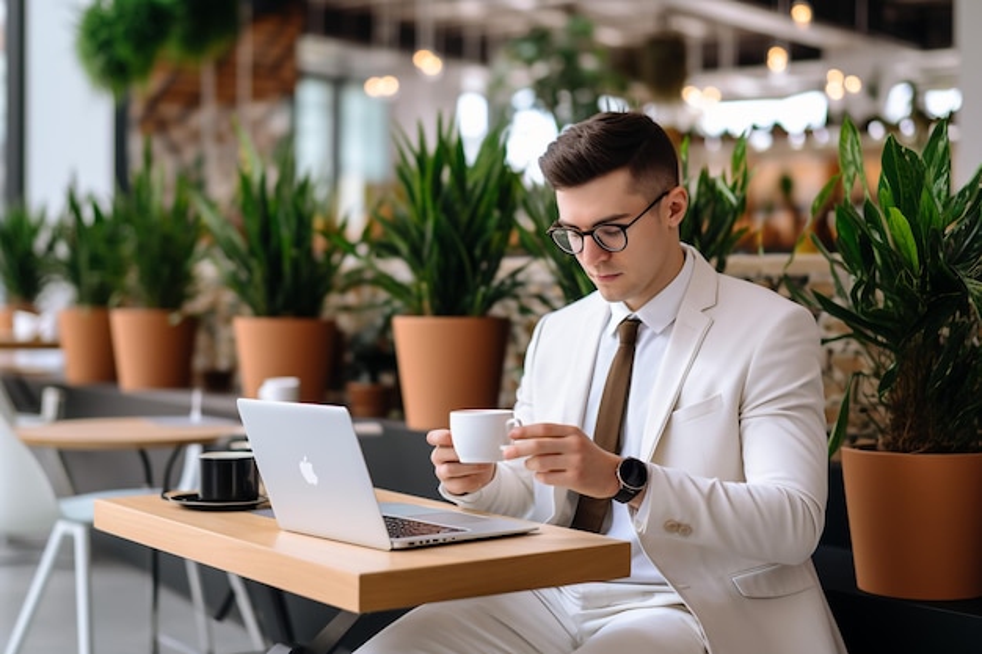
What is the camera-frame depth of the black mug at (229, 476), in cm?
237.5
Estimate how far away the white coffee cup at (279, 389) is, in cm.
378.3
